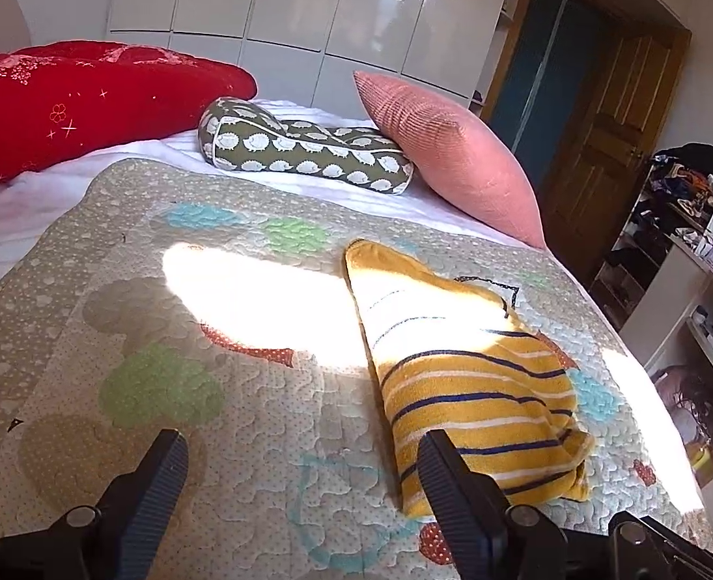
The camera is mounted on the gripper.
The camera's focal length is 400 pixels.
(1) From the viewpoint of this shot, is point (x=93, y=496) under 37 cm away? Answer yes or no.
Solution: Yes.
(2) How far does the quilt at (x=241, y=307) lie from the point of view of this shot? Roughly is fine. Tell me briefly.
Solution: The camera is 37 cm from the quilt at (x=241, y=307).
